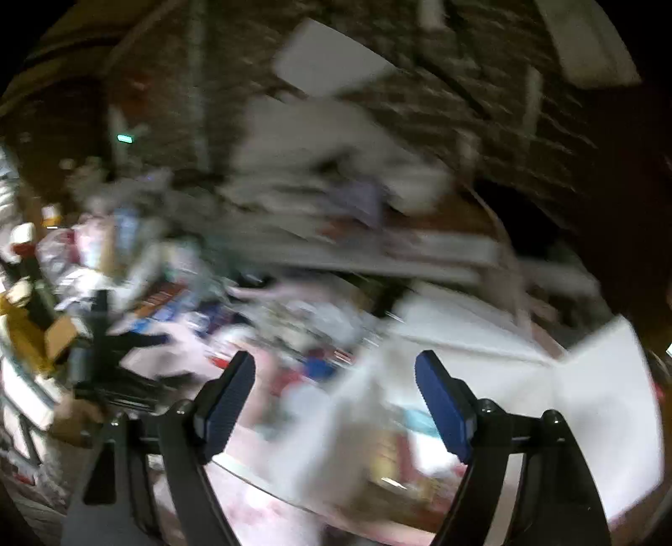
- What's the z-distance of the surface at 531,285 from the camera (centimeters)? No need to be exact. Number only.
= 30
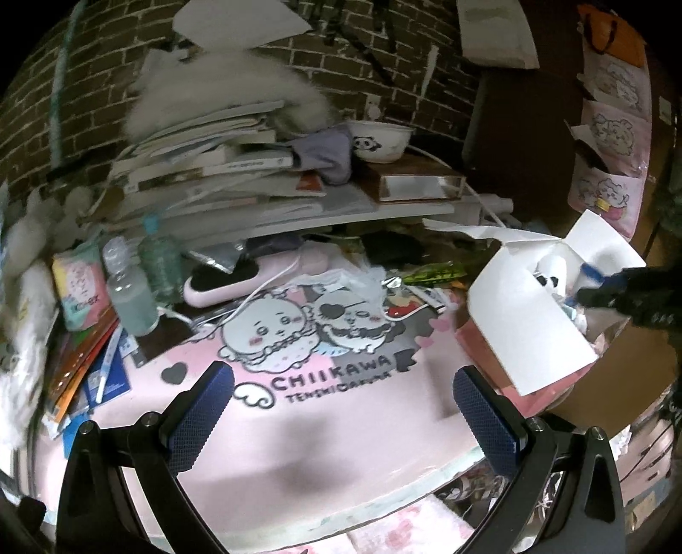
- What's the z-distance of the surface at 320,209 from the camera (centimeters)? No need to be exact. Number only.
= 33
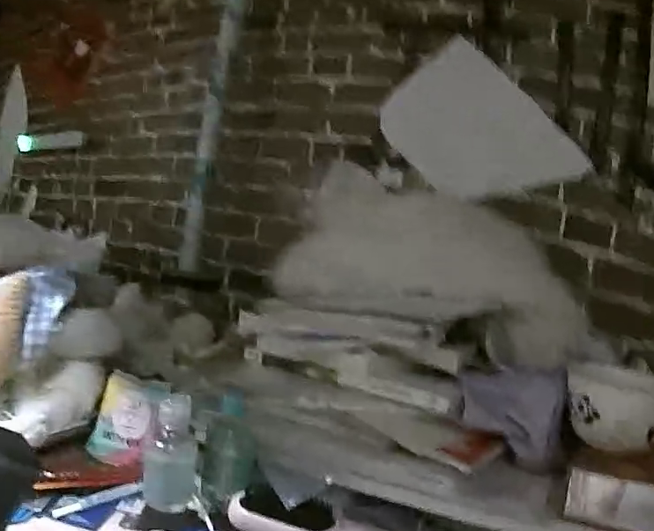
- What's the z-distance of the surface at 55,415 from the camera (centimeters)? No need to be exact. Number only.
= 45
